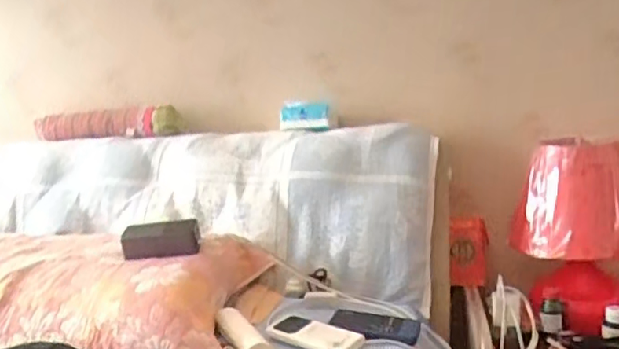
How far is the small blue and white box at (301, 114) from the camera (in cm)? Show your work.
Edges: (279, 114), (330, 113)
True span ≈ 11.5 cm
Apparent span = √((330 − 279)² + (114 − 113)²) = 51 px
Focal length ≈ 560 px
Distance = focal length × true span / apparent span = 560 × 11.5 / 51 = 126.3 cm
